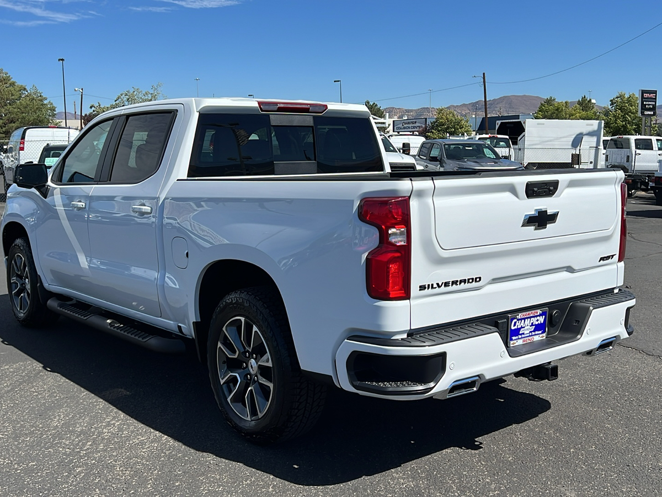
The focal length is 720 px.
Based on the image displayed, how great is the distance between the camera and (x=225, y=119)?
4.85 m

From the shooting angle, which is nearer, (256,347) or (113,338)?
(256,347)

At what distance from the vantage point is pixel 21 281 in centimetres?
667

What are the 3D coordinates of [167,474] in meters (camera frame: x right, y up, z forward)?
(-0.84, -1.16, 3.70)

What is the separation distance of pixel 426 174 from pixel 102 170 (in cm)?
272

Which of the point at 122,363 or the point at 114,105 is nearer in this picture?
the point at 122,363

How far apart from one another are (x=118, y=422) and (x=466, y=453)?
82.3 inches

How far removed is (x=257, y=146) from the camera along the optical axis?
497 centimetres

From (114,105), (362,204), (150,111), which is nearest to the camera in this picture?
(362,204)

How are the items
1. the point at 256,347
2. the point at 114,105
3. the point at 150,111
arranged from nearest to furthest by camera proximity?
the point at 256,347, the point at 150,111, the point at 114,105

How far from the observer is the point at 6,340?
6272mm

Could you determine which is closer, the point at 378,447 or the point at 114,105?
the point at 378,447

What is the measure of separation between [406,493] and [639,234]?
483 inches

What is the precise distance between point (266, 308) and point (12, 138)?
26461 mm

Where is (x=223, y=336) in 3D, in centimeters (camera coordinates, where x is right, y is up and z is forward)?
(-63, -51, 420)

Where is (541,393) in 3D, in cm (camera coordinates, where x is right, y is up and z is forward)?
(143, -99, 497)

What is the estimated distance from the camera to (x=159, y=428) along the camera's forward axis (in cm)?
431

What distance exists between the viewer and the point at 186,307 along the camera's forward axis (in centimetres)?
441

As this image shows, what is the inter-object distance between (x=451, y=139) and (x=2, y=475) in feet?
65.3

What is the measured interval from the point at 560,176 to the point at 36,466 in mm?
3160

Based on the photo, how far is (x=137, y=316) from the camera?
16.4ft

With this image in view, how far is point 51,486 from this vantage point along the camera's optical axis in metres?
3.55

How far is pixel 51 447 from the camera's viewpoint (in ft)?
13.2
